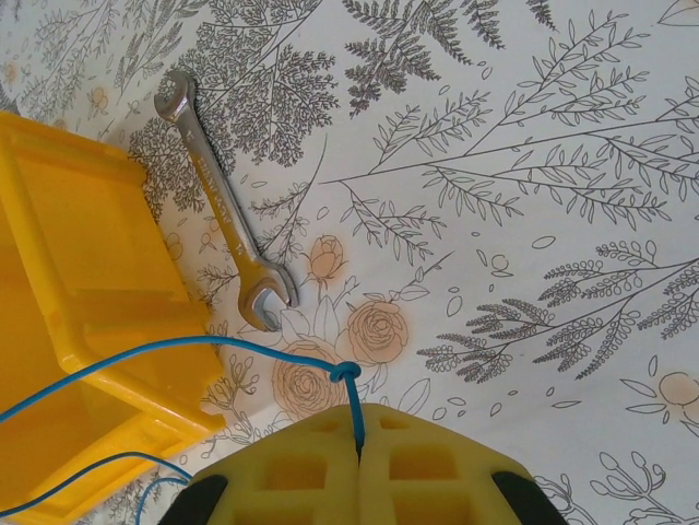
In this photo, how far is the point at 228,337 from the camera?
0.663ft

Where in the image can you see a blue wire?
(347, 373)

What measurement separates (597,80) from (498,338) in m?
0.10

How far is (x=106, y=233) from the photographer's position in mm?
193

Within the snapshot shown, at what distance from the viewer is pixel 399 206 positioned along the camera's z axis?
175 mm

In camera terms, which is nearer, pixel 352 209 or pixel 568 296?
pixel 568 296

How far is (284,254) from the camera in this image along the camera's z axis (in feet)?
0.65

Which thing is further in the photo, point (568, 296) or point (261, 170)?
point (261, 170)

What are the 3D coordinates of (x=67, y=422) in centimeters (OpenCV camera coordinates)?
(-15.8, 8.9, 23.4)

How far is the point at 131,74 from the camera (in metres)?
0.25

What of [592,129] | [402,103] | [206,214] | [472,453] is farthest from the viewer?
[206,214]

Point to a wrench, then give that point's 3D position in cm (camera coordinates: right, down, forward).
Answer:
(224,208), at (-6.3, -2.6, 21.0)

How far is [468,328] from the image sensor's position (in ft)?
0.53

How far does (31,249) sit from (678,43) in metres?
0.23

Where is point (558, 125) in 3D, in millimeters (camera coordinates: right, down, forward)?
(73, -49, 150)

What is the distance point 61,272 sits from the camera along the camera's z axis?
6.14 inches

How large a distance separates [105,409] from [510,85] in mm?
264

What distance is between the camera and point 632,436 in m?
0.14
